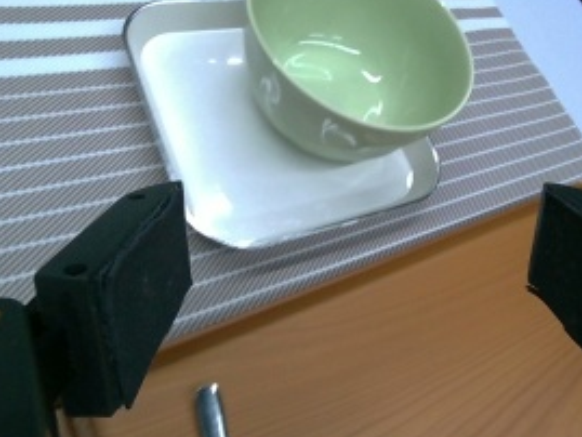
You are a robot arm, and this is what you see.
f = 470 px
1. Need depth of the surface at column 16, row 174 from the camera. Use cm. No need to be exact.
22 centimetres or so.
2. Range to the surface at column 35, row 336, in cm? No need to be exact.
About 7 centimetres.
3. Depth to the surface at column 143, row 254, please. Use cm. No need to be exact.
That's 8 centimetres.
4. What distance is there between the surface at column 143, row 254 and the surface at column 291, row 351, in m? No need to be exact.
Approximately 0.14 metres.
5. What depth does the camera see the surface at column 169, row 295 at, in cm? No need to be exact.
Close to 9 centimetres.
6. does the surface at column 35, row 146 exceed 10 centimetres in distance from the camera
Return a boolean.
True
